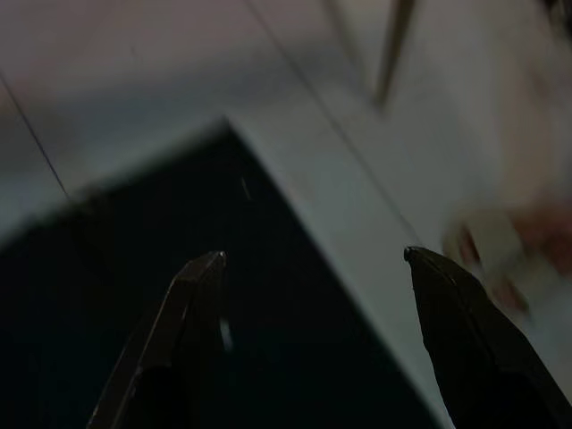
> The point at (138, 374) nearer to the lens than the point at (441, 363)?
Yes
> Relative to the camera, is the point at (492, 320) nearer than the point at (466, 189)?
Yes
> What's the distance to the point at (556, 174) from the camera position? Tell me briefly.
About 833 millimetres from the camera.
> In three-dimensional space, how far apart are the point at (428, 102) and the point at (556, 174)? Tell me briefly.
~336 millimetres
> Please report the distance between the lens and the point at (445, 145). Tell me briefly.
The depth is 829 millimetres.
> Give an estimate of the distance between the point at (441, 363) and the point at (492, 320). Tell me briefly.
My estimate is 19 millimetres.
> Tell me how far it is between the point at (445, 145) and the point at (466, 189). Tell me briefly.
That's roughly 112 millimetres.
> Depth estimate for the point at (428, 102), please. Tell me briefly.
I'd say 847 millimetres.
